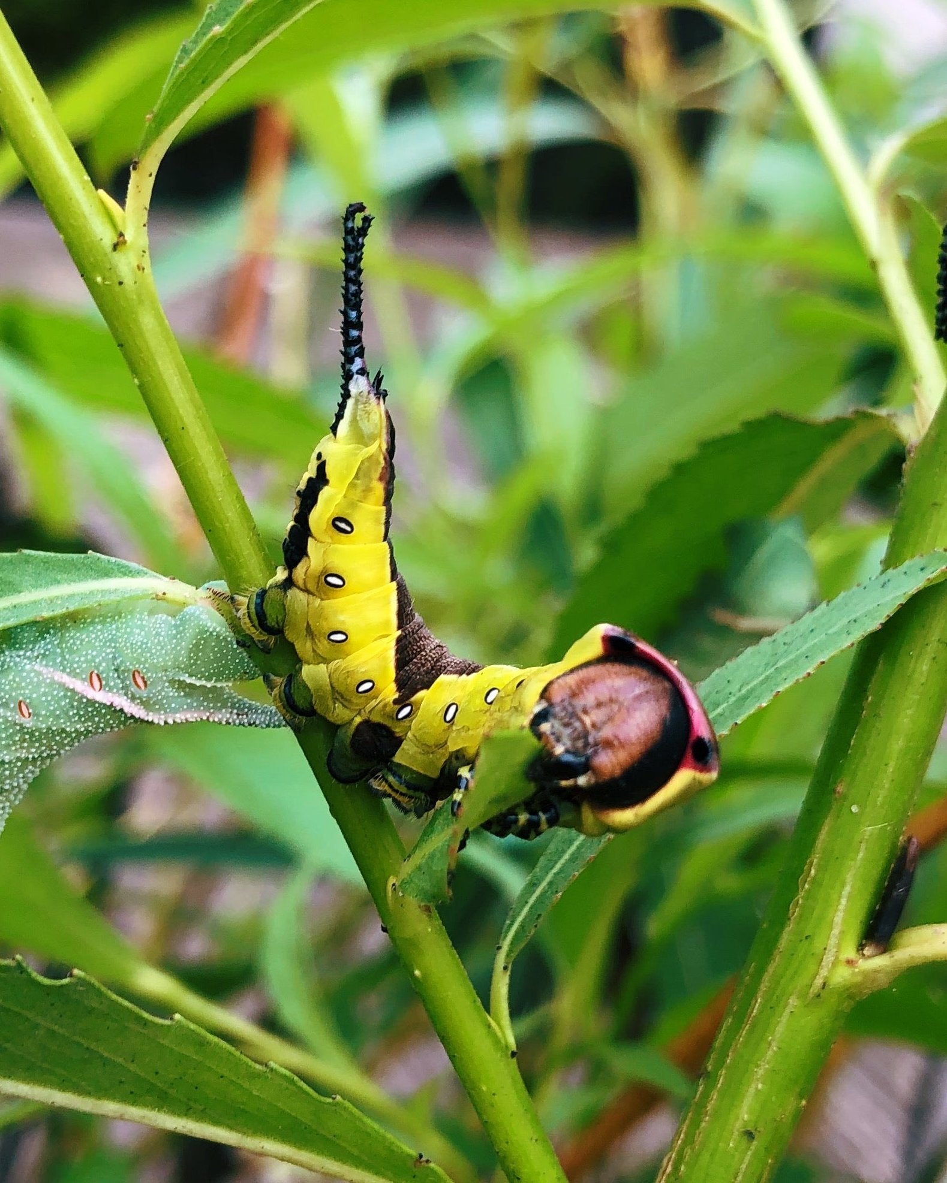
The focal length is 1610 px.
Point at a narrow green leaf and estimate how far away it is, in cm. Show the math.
Location: (712, 507)
Opposite edges: (550, 647), (877, 415)
Size in the image = √((877 - 550)² + (647 - 415)²) = 401 px
Real size ≈ 2.6 cm
Depth = focal length × real size / size in the image = 1610 × 2.6 / 401 = 10.4 cm
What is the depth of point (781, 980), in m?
0.08
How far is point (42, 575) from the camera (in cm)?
7.9
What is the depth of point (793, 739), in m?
0.14
